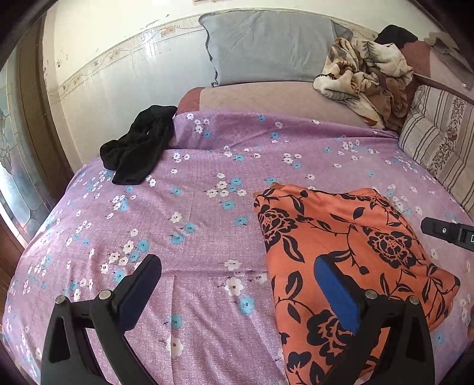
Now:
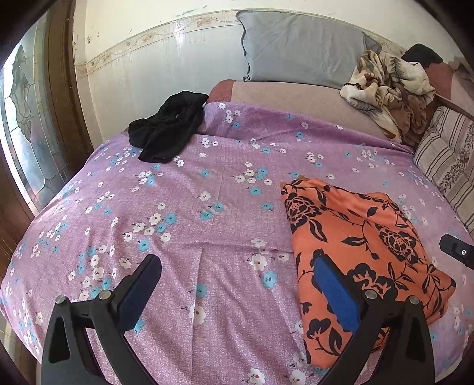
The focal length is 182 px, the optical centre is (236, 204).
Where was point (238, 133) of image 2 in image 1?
[209, 143]
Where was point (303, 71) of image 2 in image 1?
[272, 69]
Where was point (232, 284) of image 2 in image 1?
[207, 313]
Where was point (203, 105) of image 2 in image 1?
[173, 118]
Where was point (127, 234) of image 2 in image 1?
[104, 266]
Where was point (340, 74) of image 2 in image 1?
[311, 66]
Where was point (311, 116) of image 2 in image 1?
[284, 114]
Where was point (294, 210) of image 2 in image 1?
[267, 225]
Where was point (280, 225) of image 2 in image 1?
[256, 241]
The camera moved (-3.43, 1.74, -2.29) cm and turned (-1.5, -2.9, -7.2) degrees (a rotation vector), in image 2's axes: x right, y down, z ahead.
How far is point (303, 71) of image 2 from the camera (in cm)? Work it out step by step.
Match in image 1: (272, 69)
Lens distortion: too large to triangulate
Depth ~ 52.4 cm
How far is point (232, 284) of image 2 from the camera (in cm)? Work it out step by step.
Match in image 1: (207, 313)
Lens distortion: too large to triangulate
Depth ~ 20.8 cm
